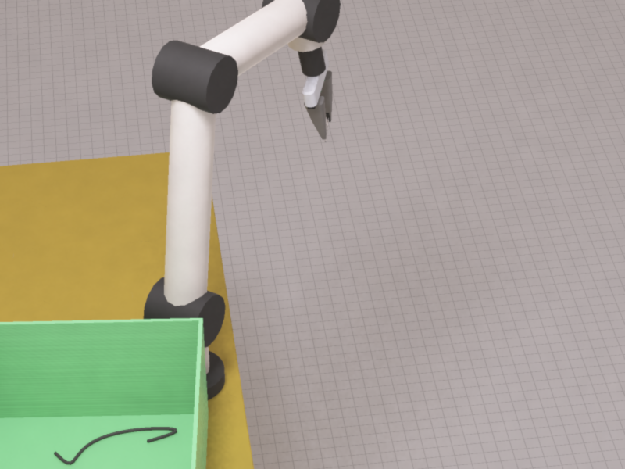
Is it pixel <433, 75> or pixel <493, 284> that's farther from the camera?
=> pixel <433, 75>
Tell me the distance from the viewpoint to pixel <361, 141>. Answer in feet.
=> 19.5
How do pixel <194, 254> and pixel <248, 401> compare, which is closer to the camera?
=> pixel <194, 254>
Pixel <116, 458> is how far from the camera? Answer in feet.
=> 12.2
Estimate how far from the lens pixel <127, 381> is. Answer in feet.
=> 12.4
